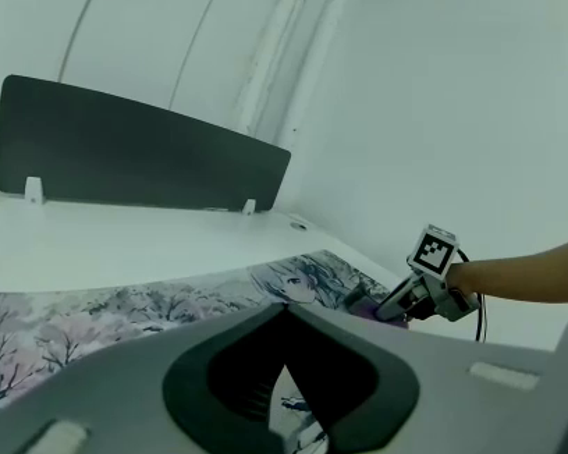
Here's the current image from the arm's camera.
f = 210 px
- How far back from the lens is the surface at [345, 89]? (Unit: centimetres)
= 78.7
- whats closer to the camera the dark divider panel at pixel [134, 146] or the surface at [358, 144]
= dark divider panel at pixel [134, 146]
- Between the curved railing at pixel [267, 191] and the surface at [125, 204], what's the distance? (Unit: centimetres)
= Curved railing not visible
